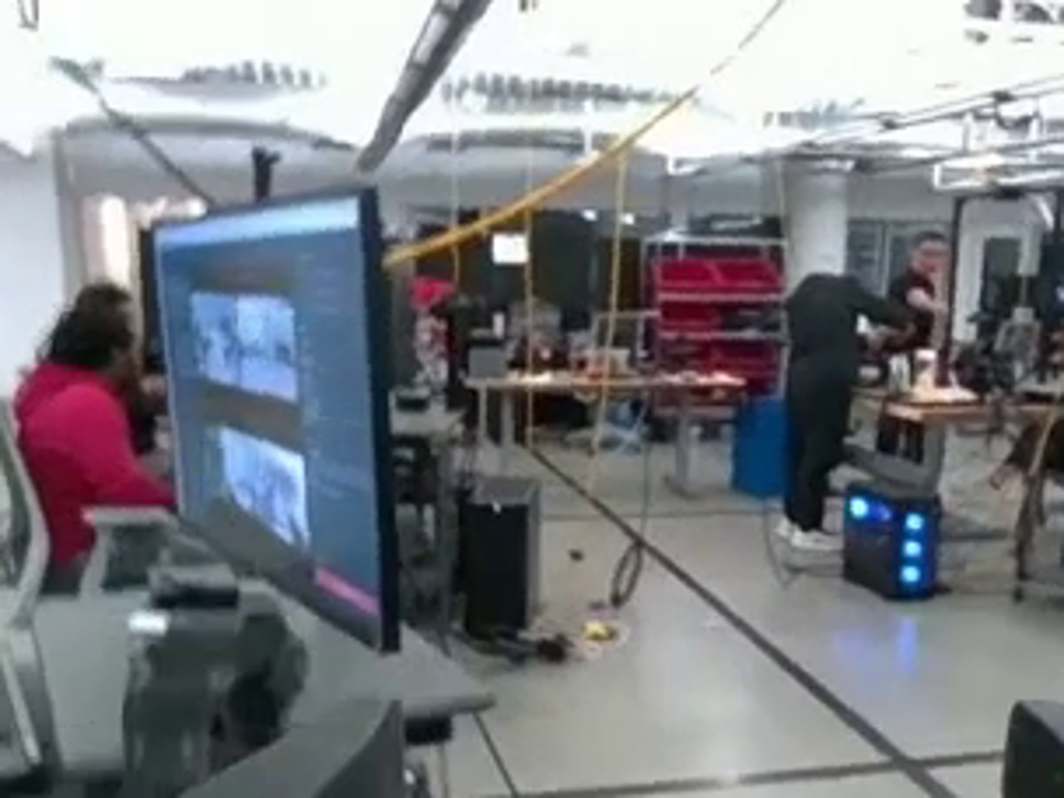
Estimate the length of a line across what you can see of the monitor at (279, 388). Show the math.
Real size: about 41.2 cm
Edges: (259, 209), (305, 602)
Size in pixels = sqrt((305 - 259)^2 + (602 - 209)^2) = 396 px
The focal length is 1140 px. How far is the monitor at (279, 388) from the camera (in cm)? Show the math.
Depth = focal length * real size / size in pixels = 1140 * 41.2 / 396 = 118.6 cm
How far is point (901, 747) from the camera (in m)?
3.690
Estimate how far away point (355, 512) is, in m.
1.074
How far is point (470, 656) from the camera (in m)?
4.381
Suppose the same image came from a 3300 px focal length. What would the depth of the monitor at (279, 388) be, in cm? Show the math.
Depth = focal length * real size / size in pixels = 3300 * 41.2 / 396 = 343.3 cm
